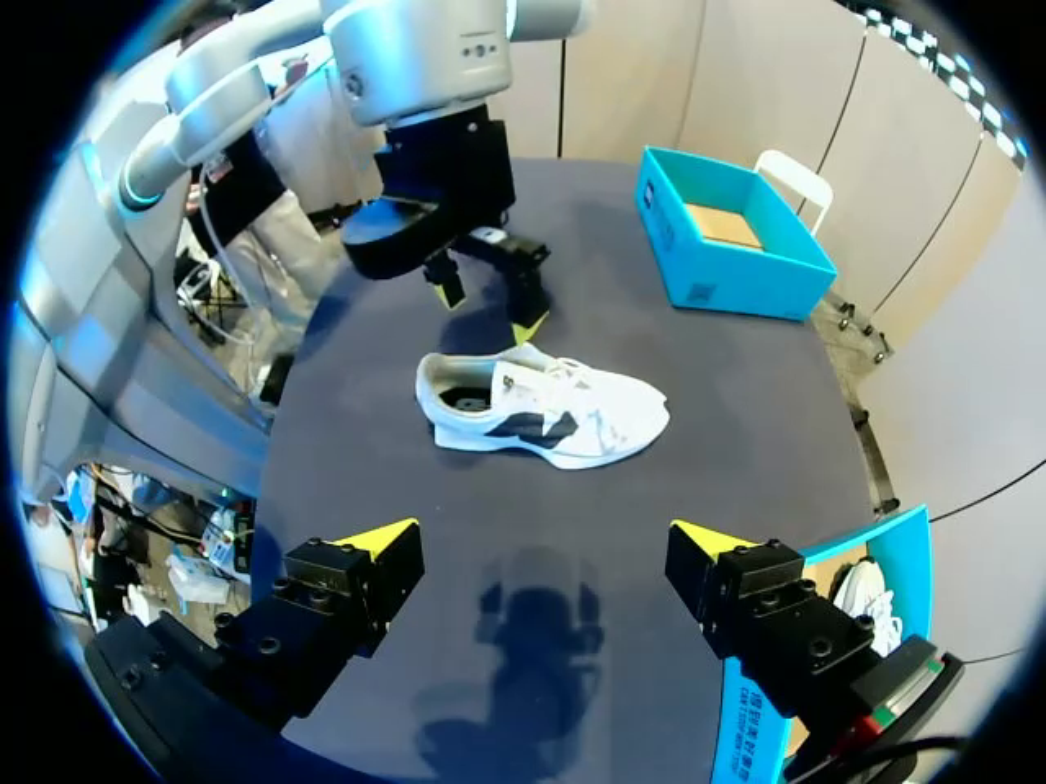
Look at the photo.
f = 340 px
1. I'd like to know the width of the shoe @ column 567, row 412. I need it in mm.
Somewhere near 111 millimetres.
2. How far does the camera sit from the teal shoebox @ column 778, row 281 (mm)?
The camera is 447 millimetres from the teal shoebox @ column 778, row 281.
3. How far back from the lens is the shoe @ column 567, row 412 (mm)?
Somewhere near 356 millimetres.
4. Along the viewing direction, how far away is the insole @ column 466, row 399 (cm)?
The insole @ column 466, row 399 sits about 40 centimetres away.
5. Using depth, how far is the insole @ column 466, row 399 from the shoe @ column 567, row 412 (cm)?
Roughly 13 centimetres.
